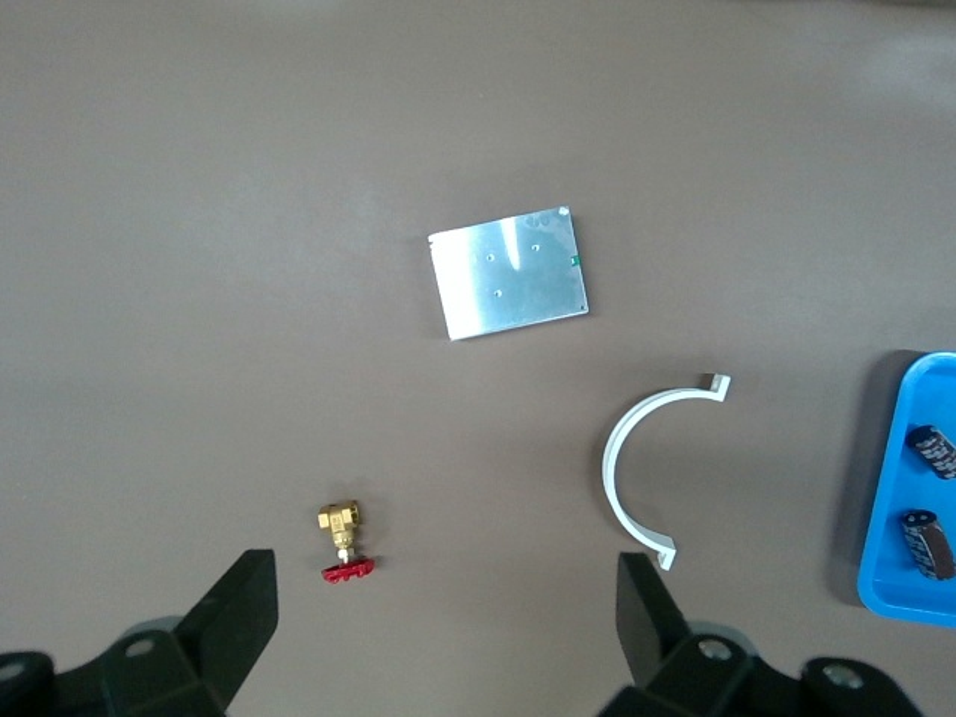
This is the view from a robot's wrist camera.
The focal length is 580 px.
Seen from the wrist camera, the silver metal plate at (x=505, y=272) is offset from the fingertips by 3.0 centimetres right.
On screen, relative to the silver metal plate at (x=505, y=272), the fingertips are lower.
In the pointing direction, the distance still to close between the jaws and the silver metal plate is 37.4 centimetres.
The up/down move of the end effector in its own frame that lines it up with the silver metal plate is 11.4 centimetres up.
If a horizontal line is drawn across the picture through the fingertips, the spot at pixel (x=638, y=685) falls below it.
